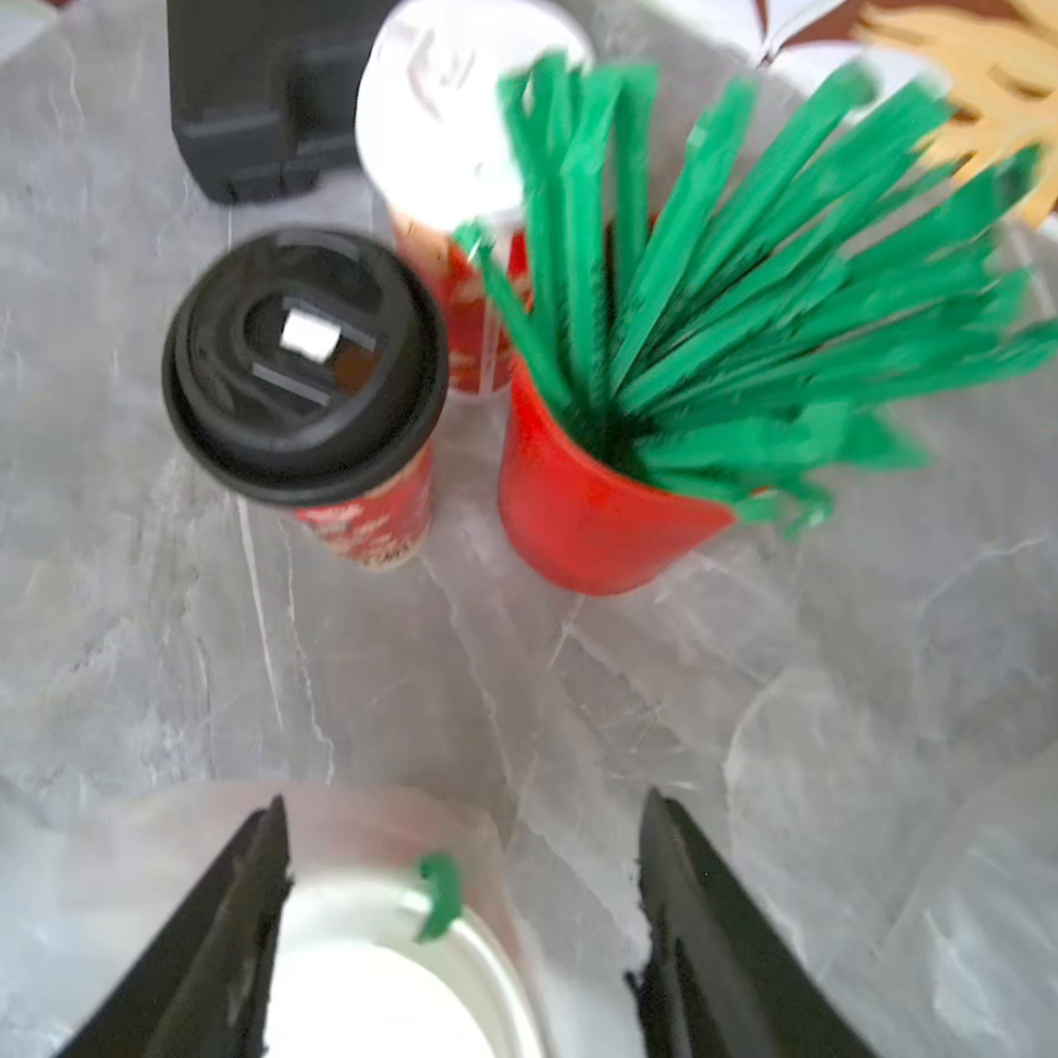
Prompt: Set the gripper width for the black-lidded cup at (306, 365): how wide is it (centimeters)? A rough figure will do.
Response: 8 cm.

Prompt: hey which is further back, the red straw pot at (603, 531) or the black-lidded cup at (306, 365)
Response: The red straw pot.

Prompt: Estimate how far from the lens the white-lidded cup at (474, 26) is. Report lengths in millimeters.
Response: 232 mm.

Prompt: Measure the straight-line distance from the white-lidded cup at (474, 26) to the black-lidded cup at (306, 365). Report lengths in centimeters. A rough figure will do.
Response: 14 cm.

